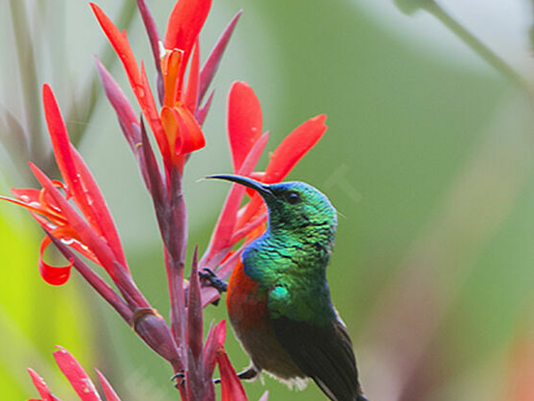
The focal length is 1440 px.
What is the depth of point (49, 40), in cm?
59.8
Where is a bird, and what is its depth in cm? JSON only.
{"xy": [295, 300], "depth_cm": 43.0}
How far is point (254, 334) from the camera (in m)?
0.44
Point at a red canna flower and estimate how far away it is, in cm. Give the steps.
Position in the image: (245, 165)
Endpoints: (210, 300), (253, 92)
Span in the image = sqrt((253 - 210)**2 + (300 - 92)**2) = 212 px
Physical span ~ 6.9 cm
Depth = focal length * physical span / span in the image = 1440 * 6.9 / 212 = 46.9 cm
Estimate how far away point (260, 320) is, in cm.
43.2
